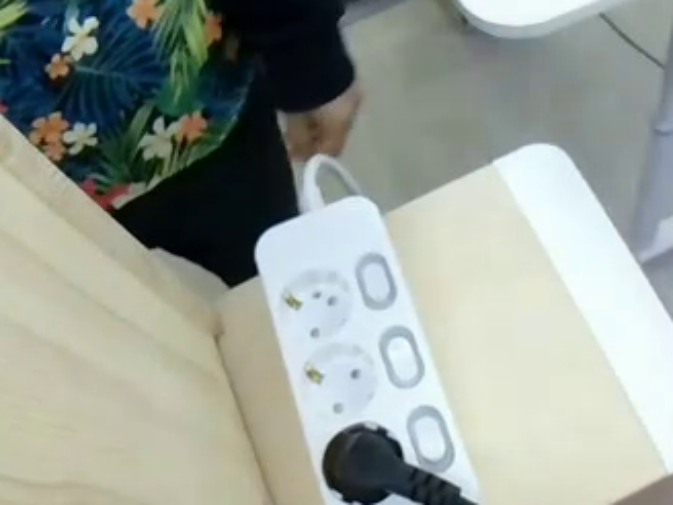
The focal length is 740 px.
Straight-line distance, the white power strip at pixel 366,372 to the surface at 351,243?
Around 68 mm.

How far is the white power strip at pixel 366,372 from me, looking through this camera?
363 mm from the camera.

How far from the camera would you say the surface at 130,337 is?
The depth is 291 mm.

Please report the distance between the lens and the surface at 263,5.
Around 467 mm.

